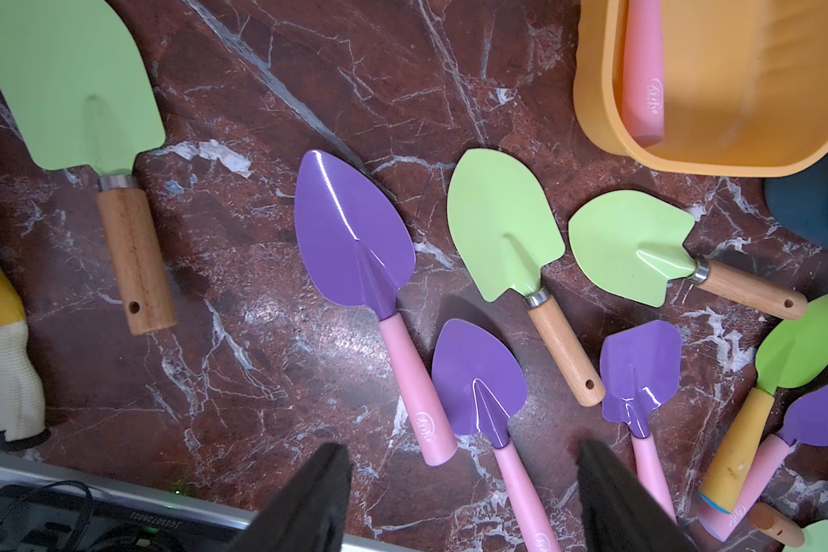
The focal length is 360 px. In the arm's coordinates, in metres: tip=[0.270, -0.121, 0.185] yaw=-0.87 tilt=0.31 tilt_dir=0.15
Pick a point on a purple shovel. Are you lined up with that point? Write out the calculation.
Purple shovel: pixel (353, 236)
Spot straight below the gripper: (420, 277)
Offset right in the picture ≈ -0.044 m
Offset up in the picture ≈ 0.031 m
Picture right, in the arm's axes = (cos(yaw), sin(yaw)) = (cos(-0.87), sin(-0.87)) = (0.645, -0.764)
Picture up, in the arm's axes = (-sin(yaw), cos(yaw)) = (0.764, 0.645)
Move = offset right · picture right + offset up · picture up = -0.044 · (0.645, -0.764) + 0.031 · (0.764, 0.645) = (-0.005, 0.054) m
New position = tip + move = (0.270, -0.121) + (-0.005, 0.054) = (0.265, -0.067) m
Distance to move = √((-0.005)² + 0.054²) = 0.054 m
Lined up (within 0.02 m)? 0.054 ≥ 0.02, so no
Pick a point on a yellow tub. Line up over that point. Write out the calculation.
Yellow tub: pixel (772, 0)
Spot straight below the gripper: (420, 277)
Offset right in the picture ≈ 0.246 m
Offset up in the picture ≈ 0.178 m
Picture right, in the arm's axes = (cos(yaw), sin(yaw)) = (cos(-0.87), sin(-0.87)) = (0.645, -0.764)
Picture up, in the arm's axes = (-sin(yaw), cos(yaw)) = (0.764, 0.645)
Move = offset right · picture right + offset up · picture up = 0.246 · (0.645, -0.764) + 0.178 · (0.764, 0.645) = (0.295, -0.073) m
New position = tip + move = (0.270, -0.121) + (0.295, -0.073) = (0.565, -0.194) m
Distance to move = √(0.295² + (-0.073)²) = 0.304 m
Already lined up (within 0.02 m)? 0.304 ≥ 0.02, so no
